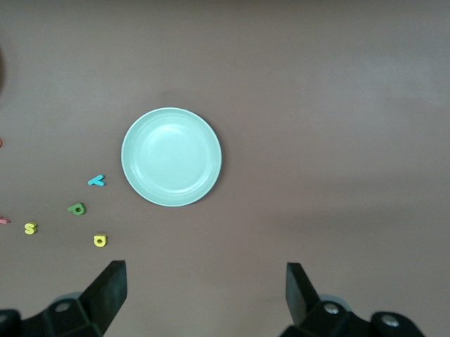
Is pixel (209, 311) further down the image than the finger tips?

Yes

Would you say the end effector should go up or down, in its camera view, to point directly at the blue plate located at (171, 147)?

Up

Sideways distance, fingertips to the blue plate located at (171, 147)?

9.8 centimeters to the left

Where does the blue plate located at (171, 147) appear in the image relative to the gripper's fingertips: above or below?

Above

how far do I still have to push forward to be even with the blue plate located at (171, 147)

40.0 centimeters

